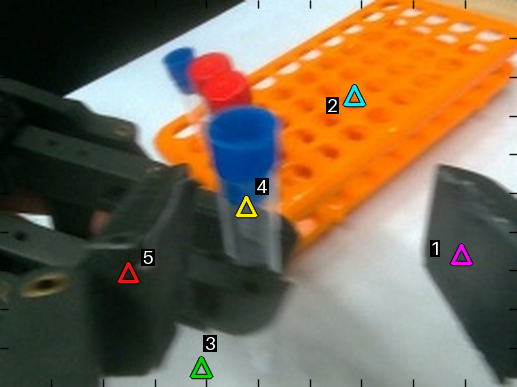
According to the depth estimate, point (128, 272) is 73 millimeters from the camera.
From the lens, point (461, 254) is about 88 millimeters away.
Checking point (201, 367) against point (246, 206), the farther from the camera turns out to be point (201, 367).
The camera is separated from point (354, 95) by 291 millimeters.
